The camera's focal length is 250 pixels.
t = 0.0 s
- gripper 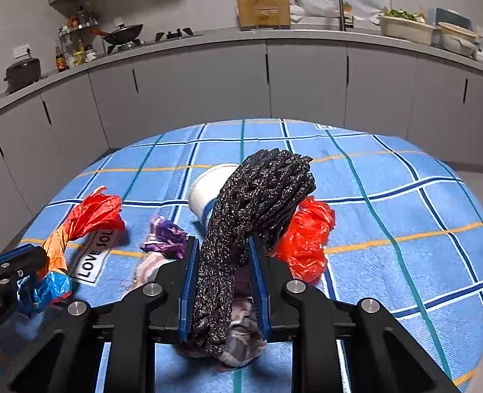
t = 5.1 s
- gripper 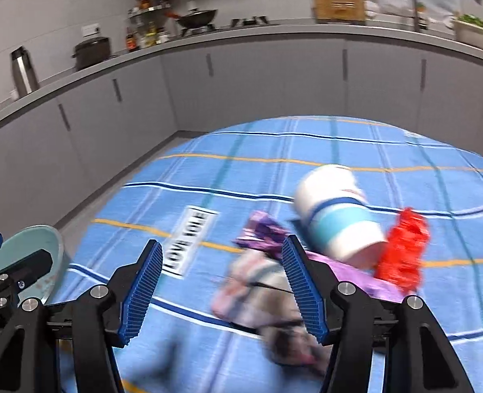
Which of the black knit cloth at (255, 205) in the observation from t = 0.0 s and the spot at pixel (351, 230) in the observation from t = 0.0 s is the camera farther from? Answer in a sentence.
For the black knit cloth at (255, 205) in the observation from t = 0.0 s versus the spot at pixel (351, 230) in the observation from t = 0.0 s, the deeper object is the spot at pixel (351, 230) in the observation from t = 0.0 s.
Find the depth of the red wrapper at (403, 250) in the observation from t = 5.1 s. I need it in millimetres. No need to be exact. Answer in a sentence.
The red wrapper at (403, 250) in the observation from t = 5.1 s lies at roughly 174 millimeters from the camera.
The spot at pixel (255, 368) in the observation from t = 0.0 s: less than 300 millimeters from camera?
Yes
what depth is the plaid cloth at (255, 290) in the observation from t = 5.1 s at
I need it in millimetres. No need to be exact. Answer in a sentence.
Looking through the camera, the plaid cloth at (255, 290) in the observation from t = 5.1 s is about 181 millimeters away.
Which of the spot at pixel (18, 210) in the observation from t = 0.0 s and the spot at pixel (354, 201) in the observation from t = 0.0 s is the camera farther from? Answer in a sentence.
Comparing how far the spot at pixel (18, 210) in the observation from t = 0.0 s and the spot at pixel (354, 201) in the observation from t = 0.0 s are from the camera, the farther is the spot at pixel (18, 210) in the observation from t = 0.0 s.
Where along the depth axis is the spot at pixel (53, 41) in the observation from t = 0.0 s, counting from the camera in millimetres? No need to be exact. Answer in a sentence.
The spot at pixel (53, 41) in the observation from t = 0.0 s appears at a camera distance of 1373 millimeters.
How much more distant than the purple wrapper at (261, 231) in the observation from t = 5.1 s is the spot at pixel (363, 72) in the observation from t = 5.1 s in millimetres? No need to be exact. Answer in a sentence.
How much farther the spot at pixel (363, 72) in the observation from t = 5.1 s is than the purple wrapper at (261, 231) in the observation from t = 5.1 s from the camera: 809 millimeters.
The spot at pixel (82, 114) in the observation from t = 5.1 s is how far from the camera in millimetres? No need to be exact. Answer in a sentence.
The camera sees the spot at pixel (82, 114) in the observation from t = 5.1 s at a depth of 1126 millimeters.
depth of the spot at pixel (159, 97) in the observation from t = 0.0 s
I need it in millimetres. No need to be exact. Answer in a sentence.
The picture puts the spot at pixel (159, 97) in the observation from t = 0.0 s at a depth of 1404 millimeters.
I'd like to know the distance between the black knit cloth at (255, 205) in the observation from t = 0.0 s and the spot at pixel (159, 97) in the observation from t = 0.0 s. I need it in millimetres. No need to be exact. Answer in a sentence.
A straight line from the black knit cloth at (255, 205) in the observation from t = 0.0 s to the spot at pixel (159, 97) in the observation from t = 0.0 s would be 1508 millimeters long.
